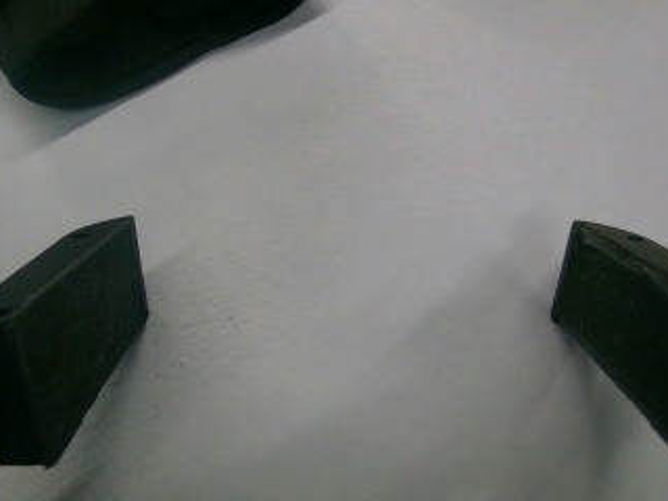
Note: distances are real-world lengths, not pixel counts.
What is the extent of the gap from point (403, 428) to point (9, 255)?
0.316ft

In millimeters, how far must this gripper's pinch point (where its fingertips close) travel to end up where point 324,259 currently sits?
11

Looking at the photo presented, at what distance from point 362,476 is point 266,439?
20mm

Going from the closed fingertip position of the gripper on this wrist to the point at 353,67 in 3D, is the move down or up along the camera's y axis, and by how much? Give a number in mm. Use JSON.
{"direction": "up", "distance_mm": 55}

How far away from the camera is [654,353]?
0.07 meters

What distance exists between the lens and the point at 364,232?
10.9 centimetres

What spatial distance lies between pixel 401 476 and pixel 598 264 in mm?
53

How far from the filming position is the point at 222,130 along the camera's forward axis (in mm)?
119

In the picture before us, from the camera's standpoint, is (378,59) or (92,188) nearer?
(92,188)

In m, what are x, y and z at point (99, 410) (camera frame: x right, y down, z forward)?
(-0.047, 0.032, 0.089)

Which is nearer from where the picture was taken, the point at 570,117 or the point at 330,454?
the point at 330,454

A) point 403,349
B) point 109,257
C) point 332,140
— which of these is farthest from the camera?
point 332,140

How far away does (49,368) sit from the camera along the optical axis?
0.201ft

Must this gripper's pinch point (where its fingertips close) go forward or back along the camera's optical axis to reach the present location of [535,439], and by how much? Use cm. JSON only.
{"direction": "back", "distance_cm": 2.0}

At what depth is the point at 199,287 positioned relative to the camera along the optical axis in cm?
10.1

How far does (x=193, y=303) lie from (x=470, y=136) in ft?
0.27

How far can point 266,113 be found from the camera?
123 mm

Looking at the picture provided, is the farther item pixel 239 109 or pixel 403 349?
pixel 239 109

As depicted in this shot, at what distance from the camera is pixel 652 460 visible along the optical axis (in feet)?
0.30

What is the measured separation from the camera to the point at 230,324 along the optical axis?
0.322 feet

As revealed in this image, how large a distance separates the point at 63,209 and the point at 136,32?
55mm

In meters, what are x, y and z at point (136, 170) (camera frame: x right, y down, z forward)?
(-0.050, -0.020, 0.113)

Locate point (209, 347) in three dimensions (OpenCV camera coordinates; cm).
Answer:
(-2.7, 2.1, 9.6)

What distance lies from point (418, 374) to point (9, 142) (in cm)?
11.7

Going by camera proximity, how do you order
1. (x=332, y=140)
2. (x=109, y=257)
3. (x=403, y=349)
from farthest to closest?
1. (x=332, y=140)
2. (x=403, y=349)
3. (x=109, y=257)

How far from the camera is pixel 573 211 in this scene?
0.12 metres

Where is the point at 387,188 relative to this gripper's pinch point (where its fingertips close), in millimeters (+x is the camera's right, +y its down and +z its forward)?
(7, -18, 3)
